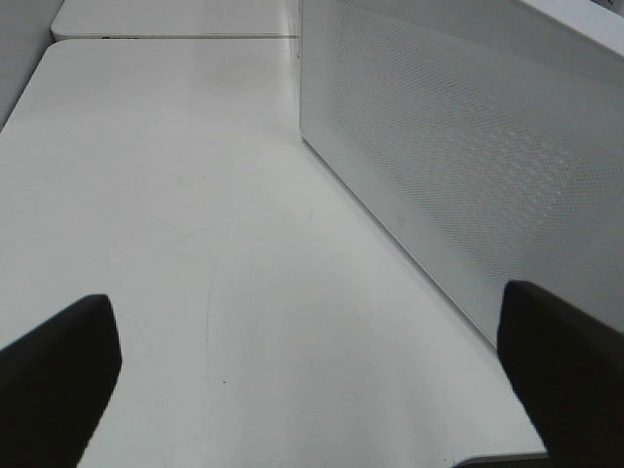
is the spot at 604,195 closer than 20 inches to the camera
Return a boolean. True
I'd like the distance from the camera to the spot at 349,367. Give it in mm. 379 millimeters.
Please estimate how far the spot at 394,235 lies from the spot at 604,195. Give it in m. 0.22 meters.
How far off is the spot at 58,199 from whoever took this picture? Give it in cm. 49 centimeters.
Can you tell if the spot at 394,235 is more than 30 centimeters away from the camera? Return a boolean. True
